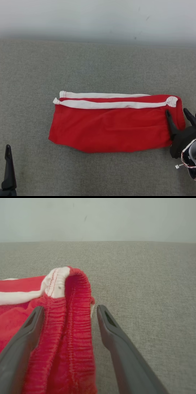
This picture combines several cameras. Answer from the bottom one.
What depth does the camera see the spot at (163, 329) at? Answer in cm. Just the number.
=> 14.2
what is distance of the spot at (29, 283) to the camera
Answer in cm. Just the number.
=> 13.6
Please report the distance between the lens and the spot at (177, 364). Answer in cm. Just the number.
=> 11.9
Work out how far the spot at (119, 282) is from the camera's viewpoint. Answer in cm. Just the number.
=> 19.1
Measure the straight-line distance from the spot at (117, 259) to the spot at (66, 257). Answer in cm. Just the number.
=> 8.7
